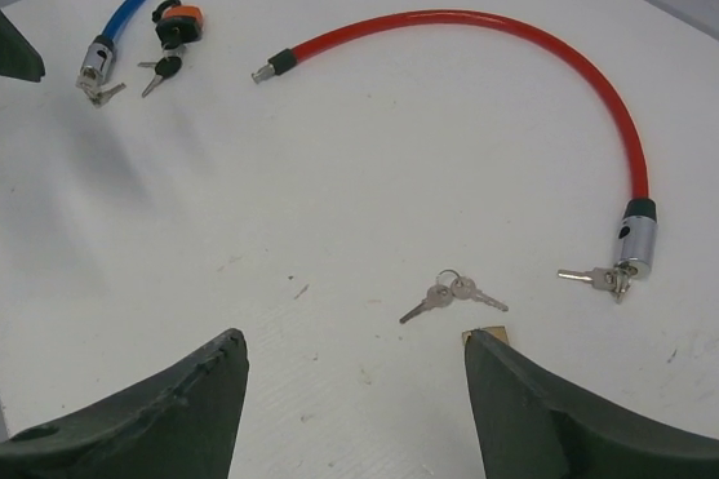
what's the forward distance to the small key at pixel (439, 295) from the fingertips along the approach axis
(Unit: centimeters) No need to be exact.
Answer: 15 centimeters
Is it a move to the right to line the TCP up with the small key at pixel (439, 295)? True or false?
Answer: true
